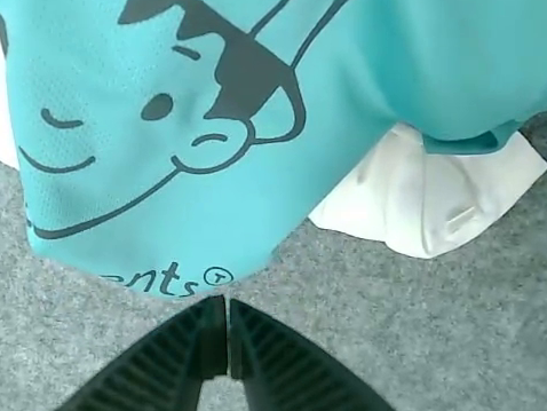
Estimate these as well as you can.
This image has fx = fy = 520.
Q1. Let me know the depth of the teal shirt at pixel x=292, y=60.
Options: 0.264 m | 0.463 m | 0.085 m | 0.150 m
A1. 0.150 m

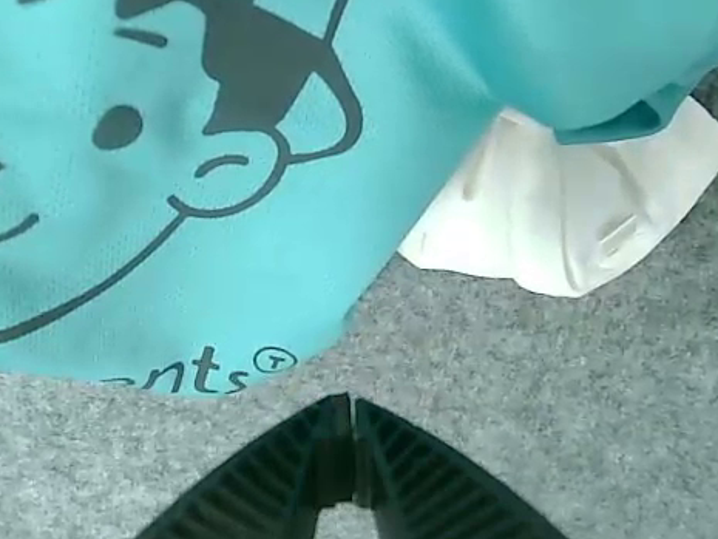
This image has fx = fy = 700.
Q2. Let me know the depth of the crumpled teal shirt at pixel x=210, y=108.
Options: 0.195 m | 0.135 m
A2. 0.135 m

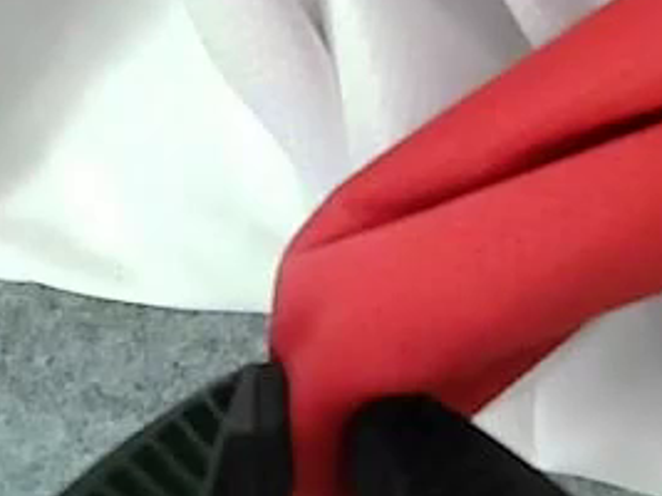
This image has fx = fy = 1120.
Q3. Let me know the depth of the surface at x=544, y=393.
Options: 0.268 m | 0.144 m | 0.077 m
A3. 0.144 m

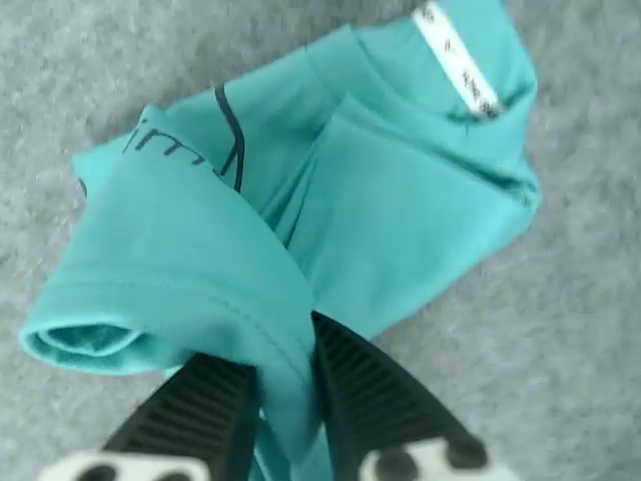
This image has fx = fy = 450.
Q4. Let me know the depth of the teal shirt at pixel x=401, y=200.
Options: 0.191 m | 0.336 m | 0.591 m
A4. 0.191 m

